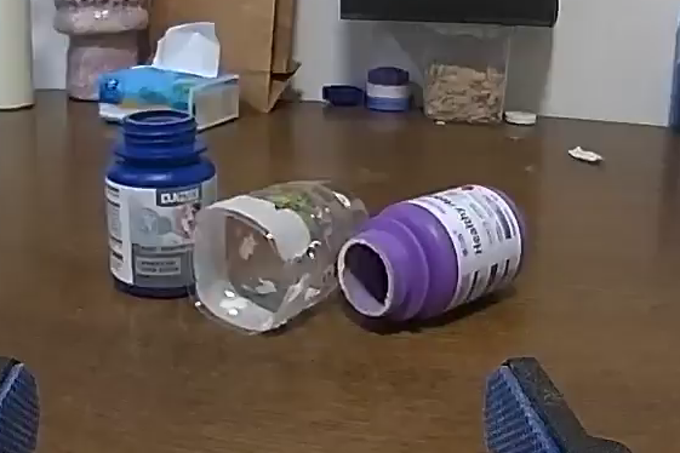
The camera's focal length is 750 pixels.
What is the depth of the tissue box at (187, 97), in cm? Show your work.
Physical span: about 16.2 cm
Opposite edges: (99, 89), (239, 103)
Span in pixels = sqrt((239 - 99)^2 + (103 - 89)^2) = 141 px
Distance from the camera = focal length * physical span / span in pixels = 750 * 16.2 / 141 = 86.2 cm
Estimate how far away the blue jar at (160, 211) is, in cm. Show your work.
Physical span: about 10.4 cm
Opposite edges: (160, 110), (160, 297)
Span in pixels = 297 - 110 = 187 px
Distance from the camera = focal length * physical span / span in pixels = 750 * 10.4 / 187 = 41.7 cm
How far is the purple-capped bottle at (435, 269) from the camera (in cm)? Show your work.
Physical span: about 6.1 cm
Opposite edges: (416, 197), (447, 312)
Span in pixels = sqrt((447 - 416)^2 + (312 - 197)^2) = 119 px
Distance from the camera = focal length * physical span / span in pixels = 750 * 6.1 / 119 = 38.4 cm
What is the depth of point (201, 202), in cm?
41.3
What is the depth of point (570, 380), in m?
0.323
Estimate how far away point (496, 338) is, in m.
0.367
